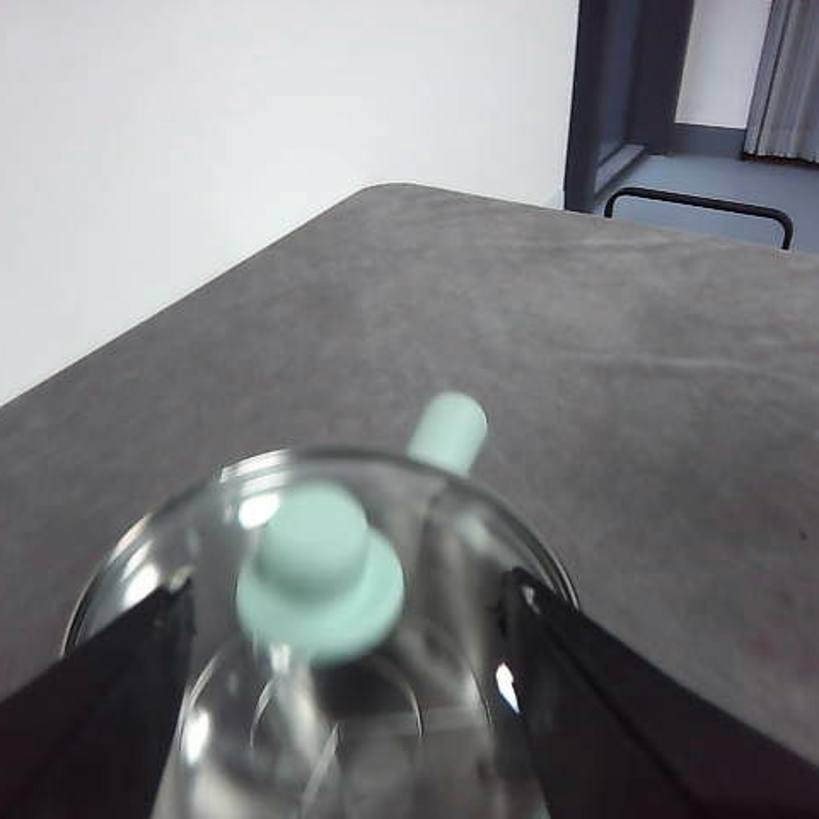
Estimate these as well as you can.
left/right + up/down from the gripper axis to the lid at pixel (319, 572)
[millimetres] 9 left / 48 down
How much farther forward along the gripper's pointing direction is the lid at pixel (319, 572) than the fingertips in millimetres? 82
